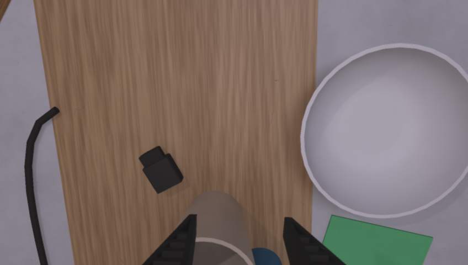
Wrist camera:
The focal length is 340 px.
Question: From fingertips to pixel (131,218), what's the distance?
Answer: The fingertips are 8.9 in from pixel (131,218).

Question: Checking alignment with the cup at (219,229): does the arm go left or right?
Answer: Looks like left.

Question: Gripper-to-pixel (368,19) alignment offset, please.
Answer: The move is 4.6 in right and 3.8 in up.

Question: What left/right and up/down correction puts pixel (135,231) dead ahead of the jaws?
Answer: Move the gripper 3.7 in left and 4.1 in down.

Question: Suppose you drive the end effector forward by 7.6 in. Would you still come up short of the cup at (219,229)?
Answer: No.

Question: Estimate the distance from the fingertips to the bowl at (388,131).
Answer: Distance is 8.5 in.

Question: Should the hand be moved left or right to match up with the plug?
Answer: Looks like left.

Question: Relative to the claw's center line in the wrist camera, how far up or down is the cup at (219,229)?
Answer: Looks like 2.1 in down.

